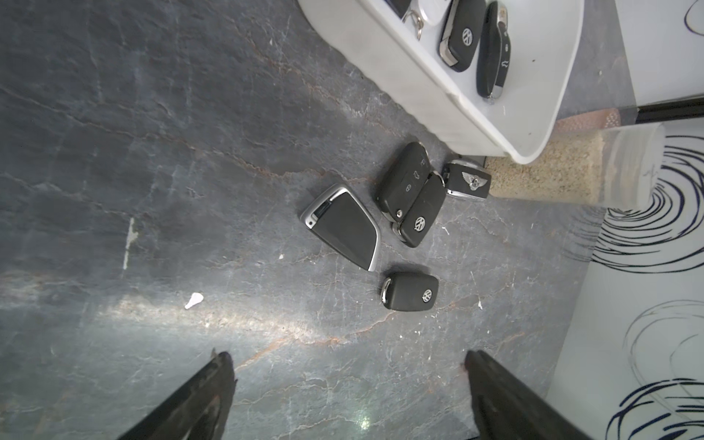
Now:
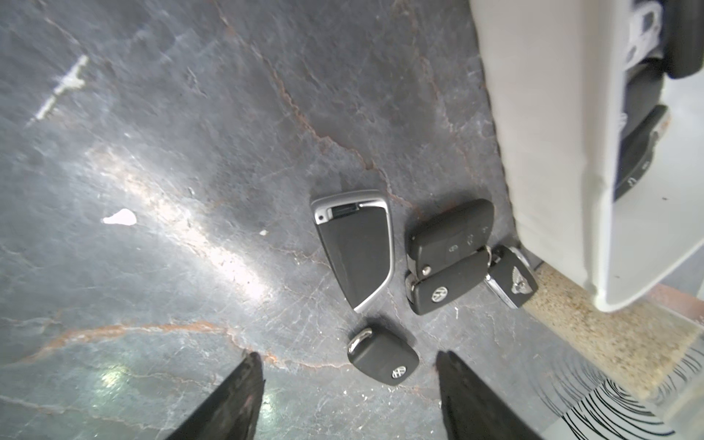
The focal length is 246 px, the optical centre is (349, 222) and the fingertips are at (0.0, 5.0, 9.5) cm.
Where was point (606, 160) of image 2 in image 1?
[442, 82]
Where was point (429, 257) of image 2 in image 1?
[396, 203]
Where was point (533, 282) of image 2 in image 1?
[484, 174]
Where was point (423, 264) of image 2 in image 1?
[395, 211]
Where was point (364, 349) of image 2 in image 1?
[392, 294]
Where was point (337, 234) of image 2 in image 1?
[327, 226]
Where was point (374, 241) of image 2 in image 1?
[354, 216]
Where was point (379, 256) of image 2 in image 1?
[363, 224]
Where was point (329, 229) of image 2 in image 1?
[320, 227]
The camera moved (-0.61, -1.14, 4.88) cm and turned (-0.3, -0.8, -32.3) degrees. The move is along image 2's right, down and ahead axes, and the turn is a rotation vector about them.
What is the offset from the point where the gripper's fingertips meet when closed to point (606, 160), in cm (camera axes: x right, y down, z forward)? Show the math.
Same point in image 1: (442, 82)
Lens distortion: small
Corrected for the turn = (442, 82) rotated by (0.3, 0.8, 32.3) degrees = (508, 152)
Shift in x = 508 - 606 = -98 px
Pixels from centre = 508 - 349 = 159 px
Depth = (focal length · move right - pixels from centre · move ahead) / shift = (246 · (-0.61) - 159 · 4.88) / (-98) = (-150.06 - 775.92) / (-98) = -925.98 / (-98) = 9.4 cm
Right of the camera ≈ 9.8 cm
Down from the camera ≈ -2.2 cm
From the fingertips = (right, down, depth) - fingertips = (9.8, -2.2, 9.4) - (0.0, 5.0, 9.5) = (9.8, -7.2, -0.1) cm
Would closing now pinch that exact spot? no
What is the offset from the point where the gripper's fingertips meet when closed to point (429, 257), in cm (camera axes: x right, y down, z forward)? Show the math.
Same point in image 1: (396, 203)
Lens distortion: small
Corrected for the turn = (396, 203) rotated by (0.3, 0.8, 32.3) degrees = (403, 231)
Shift in x = 403 - 429 = -26 px
Pixels from centre = 403 - 349 = 54 px
Depth = (focal length · move right - pixels from centre · move ahead) / shift = (246 · (-0.61) - 54 · 4.88) / (-26) = (-150.06 - 263.52) / (-26) = -413.58 / (-26) = 15.9 cm
Right of the camera ≈ 5.2 cm
Down from the camera ≈ 2.1 cm
From the fingertips = (right, down, depth) - fingertips = (5.2, 2.1, 15.9) - (0.0, 5.0, 9.5) = (5.2, -2.9, 6.4) cm
Would closing now pinch that exact spot? no
